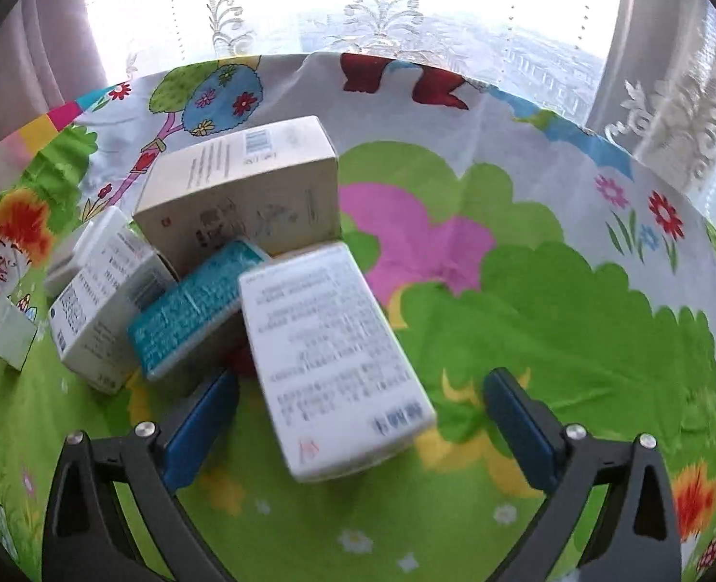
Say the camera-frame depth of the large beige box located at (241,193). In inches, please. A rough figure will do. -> 5 inches
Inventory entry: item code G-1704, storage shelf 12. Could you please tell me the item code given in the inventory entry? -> The item code is G-1704.
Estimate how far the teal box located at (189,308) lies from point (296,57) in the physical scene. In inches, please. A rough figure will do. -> 9 inches
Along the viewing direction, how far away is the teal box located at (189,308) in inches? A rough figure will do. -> 4 inches
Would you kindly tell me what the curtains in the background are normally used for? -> Curtains are normally used to cover a window for privacy and to soften the light.
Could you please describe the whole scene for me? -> Several small printed boxes, mostly white with one teal and one beige, are piled on a colourful cloth with green, pink and floral patterns. Two dark gripper fingers with blue pads reach in from the bottom of the view. Pale curtains hang in front of a bright window at the back.
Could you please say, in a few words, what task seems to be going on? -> Picking up small boxes.
